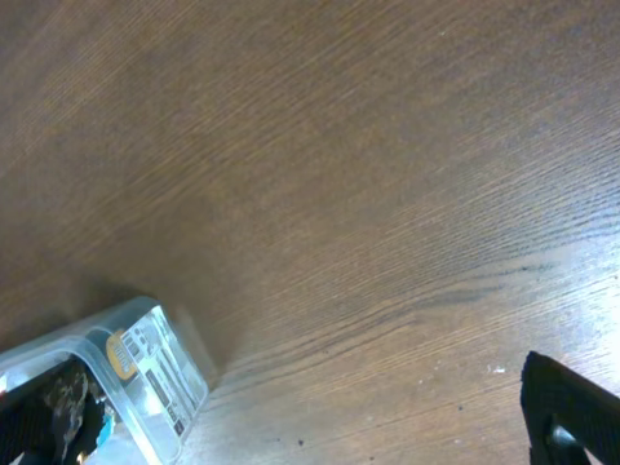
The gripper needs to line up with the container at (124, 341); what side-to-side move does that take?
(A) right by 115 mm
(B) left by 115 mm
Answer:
B
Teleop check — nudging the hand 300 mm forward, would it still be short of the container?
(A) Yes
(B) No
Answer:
B
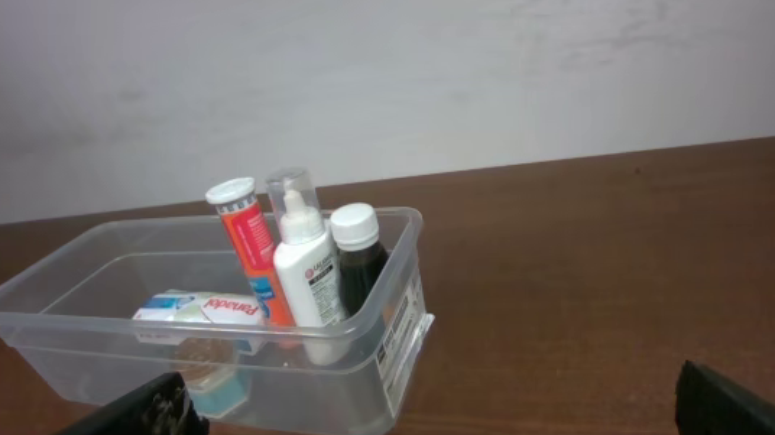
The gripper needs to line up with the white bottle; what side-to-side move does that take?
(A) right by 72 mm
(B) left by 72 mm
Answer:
B
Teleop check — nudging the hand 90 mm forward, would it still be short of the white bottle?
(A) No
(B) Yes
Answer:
B
